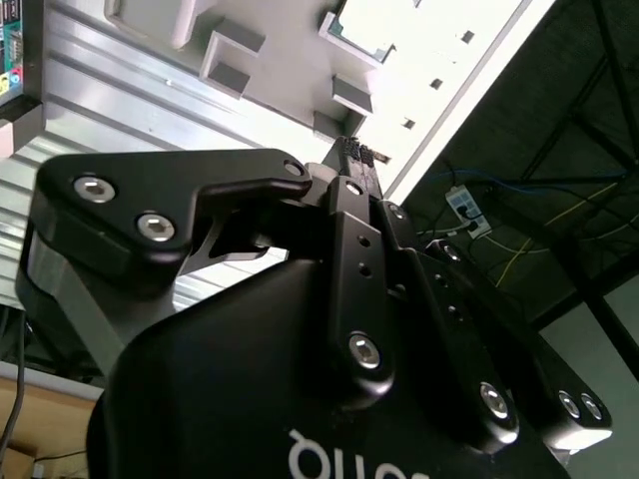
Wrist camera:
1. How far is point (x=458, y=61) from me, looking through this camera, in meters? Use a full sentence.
From the viewpoint of this photo, point (x=458, y=61) is 0.313 meters away.
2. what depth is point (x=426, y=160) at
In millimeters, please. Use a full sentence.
The range from the camera to point (x=426, y=160) is 368 millimeters.
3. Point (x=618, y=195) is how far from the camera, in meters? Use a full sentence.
Point (x=618, y=195) has a depth from the camera of 1.300 meters.
